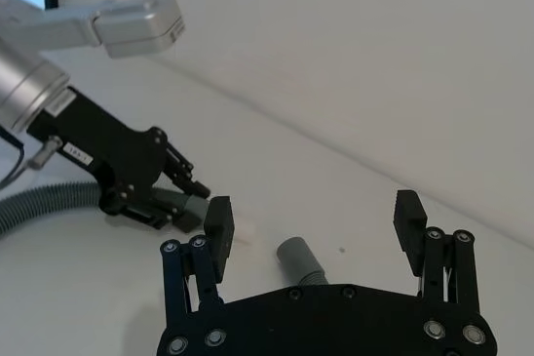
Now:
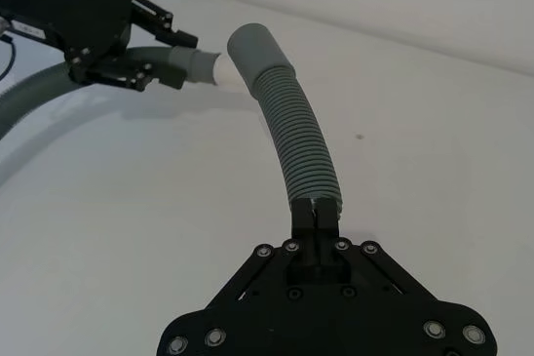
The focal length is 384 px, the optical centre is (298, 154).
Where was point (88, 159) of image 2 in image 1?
[83, 236]
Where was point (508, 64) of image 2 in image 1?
[454, 206]
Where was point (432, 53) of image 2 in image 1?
[397, 183]
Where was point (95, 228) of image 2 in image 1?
[99, 320]
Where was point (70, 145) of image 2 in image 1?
[60, 217]
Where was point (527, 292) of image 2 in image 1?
out of view
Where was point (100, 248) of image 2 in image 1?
[107, 344]
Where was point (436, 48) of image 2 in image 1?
[401, 180]
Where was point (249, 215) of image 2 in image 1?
hidden
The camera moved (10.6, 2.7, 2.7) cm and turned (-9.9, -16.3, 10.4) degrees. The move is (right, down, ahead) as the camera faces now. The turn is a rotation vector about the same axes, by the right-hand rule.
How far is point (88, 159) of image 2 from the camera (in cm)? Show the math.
In image 1: (83, 236)
Lens distortion: small
With the camera's turn undone = (83, 236) rotated by (9.9, 16.3, -10.4) degrees = (223, 187)
Shift in x = 223 - 88 = 135 px
Pixels from centre = 223 - 298 = -75 px
Depth = (focal length * move right - pixels from centre * move ahead) / shift = (384 * 10.6 - (-75) * 2.7) / 135 = (4070.4 - (-202.5)) / 135 = 4272.9 / 135 = 31.7 cm
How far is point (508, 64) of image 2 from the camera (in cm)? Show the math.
In image 1: (454, 206)
Lens distortion: small
With the camera's turn undone = (454, 206) rotated by (9.9, 16.3, -10.4) degrees = (604, 97)
Shift in x = 604 - 508 = 96 px
Pixels from centre = 604 - 298 = 306 px
Depth = (focal length * move right - pixels from centre * move ahead) / shift = (384 * 10.6 - 306 * 2.7) / 96 = (4070.4 - 826.2) / 96 = 3244.2 / 96 = 33.8 cm
